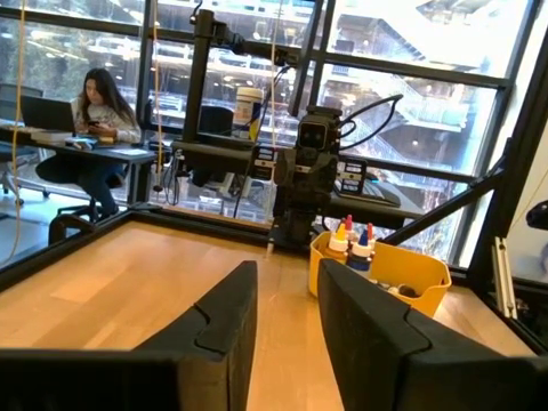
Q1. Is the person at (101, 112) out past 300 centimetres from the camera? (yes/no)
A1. No.

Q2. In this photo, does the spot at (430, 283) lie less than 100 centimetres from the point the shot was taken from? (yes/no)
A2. Yes.

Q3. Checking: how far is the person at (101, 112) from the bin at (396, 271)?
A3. 245.0 centimetres.

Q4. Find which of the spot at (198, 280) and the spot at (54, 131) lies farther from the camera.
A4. The spot at (54, 131).

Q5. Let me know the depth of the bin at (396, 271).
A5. 65.1 centimetres.

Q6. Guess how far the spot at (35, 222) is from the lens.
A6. 277.1 centimetres.

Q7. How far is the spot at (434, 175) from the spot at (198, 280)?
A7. 307.2 centimetres.

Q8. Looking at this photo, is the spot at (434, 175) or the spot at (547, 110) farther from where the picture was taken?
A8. The spot at (434, 175).

